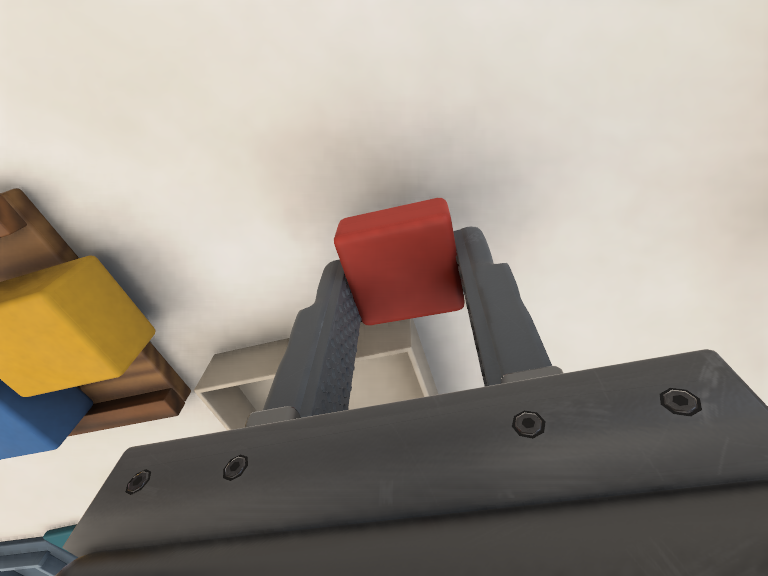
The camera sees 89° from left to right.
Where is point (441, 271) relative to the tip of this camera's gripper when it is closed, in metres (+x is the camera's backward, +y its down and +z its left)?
(0.020, 0.003, -0.011)

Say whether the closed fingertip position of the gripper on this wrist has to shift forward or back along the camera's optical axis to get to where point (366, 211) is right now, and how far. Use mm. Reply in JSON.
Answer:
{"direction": "forward", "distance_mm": 22}

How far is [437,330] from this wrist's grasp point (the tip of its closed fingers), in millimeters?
71

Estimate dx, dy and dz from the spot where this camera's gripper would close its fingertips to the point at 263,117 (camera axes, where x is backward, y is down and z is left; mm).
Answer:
(-1, -59, 56)

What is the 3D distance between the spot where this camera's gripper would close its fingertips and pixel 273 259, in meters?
0.074

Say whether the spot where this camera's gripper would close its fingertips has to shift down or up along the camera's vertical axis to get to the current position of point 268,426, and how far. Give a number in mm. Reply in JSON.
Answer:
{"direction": "down", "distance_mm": 35}

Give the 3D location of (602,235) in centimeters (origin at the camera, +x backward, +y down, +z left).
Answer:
(-17.8, -2.4, -10.0)

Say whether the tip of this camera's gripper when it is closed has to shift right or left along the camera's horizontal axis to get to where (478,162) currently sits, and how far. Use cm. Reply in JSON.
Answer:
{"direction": "right", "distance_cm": 3.1}

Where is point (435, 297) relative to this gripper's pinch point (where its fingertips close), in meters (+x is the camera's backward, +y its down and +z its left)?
(0.014, 0.012, -0.010)

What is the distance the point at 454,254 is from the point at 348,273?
0.037 metres

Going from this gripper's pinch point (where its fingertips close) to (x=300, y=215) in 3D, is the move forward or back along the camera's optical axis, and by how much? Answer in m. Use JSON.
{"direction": "forward", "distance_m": 0.024}

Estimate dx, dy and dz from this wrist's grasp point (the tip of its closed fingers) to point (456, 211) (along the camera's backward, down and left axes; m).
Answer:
(-0.020, -0.025, -0.024)

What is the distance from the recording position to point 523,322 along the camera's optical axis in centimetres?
9.4

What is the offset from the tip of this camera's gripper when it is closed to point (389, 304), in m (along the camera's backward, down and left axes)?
(0.011, 0.015, 0.006)

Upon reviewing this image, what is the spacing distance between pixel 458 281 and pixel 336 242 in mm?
45

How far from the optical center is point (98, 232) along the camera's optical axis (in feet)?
0.614

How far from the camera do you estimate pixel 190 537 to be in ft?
0.203

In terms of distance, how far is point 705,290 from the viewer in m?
0.192

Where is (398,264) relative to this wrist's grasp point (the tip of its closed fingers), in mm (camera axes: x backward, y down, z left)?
(21, 1, 4)

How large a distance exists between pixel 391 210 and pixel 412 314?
0.039 m
